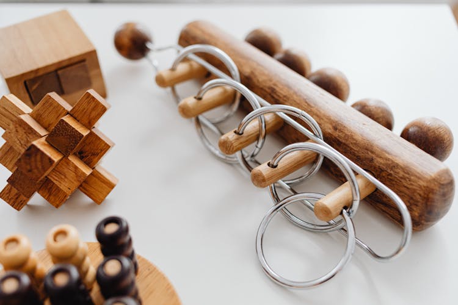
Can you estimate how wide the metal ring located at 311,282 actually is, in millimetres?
34 millimetres
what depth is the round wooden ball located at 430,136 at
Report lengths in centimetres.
26.9 centimetres
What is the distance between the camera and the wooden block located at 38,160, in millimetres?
255 millimetres
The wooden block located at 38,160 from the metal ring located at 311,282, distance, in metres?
0.107 metres
